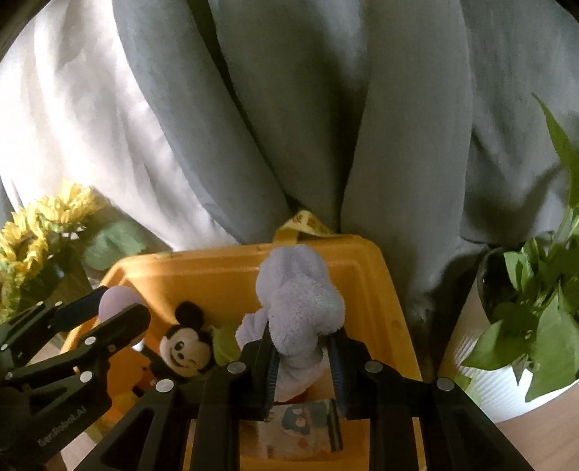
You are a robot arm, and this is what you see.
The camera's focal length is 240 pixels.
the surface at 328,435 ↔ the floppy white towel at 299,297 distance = 6 in.
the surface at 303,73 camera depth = 6 in.
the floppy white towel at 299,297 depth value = 3 in.
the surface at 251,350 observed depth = 3 in.
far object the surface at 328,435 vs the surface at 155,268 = The surface at 155,268.
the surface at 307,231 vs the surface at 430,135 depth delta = 3 in.
